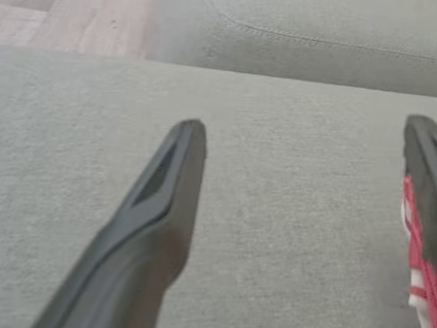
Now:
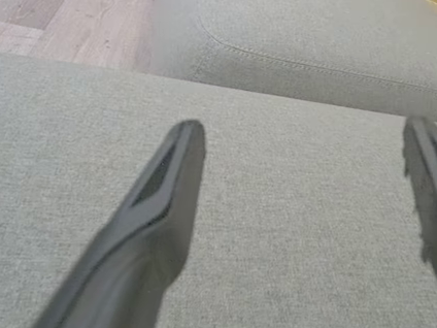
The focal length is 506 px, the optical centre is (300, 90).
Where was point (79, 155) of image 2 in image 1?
[73, 168]
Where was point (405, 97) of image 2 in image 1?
[435, 74]
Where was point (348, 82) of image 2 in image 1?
[373, 59]
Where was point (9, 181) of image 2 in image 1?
out of view
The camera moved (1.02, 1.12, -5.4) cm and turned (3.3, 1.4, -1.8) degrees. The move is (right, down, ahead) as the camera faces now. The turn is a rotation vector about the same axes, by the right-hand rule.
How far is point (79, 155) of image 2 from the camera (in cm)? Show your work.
In image 1: (73, 168)
Lens distortion: small
Corrected for the turn = (73, 168) rotated by (-3.3, -1.4, 1.8) degrees = (53, 192)
Parallax in y = 192 − 155 = 37 px
Pixels from centre = 192 − 90 = 102 px
Depth = (focal length × move down − pixels from centre × move ahead) / parallax = (506 × 1.12 − 102 × (-5.4)) / 37 = (566.72 − (-550.8)) / 37 = 1117.52 / 37 = 30.2 cm
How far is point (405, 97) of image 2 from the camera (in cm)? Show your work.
In image 1: (435, 74)
Lens distortion: small
Corrected for the turn = (435, 74) rotated by (-3.3, -1.4, 1.8) degrees = (422, 107)
Parallax in x = 422 − 405 = 17 px
Pixels from centre = 422 − 300 = 122 px
Depth = (focal length × move right − pixels from centre × move ahead) / parallax = (506 × 1.02 − 122 × (-5.4)) / 17 = (516.12 − (-658.8)) / 17 = 1174.92 / 17 = 69.1 cm
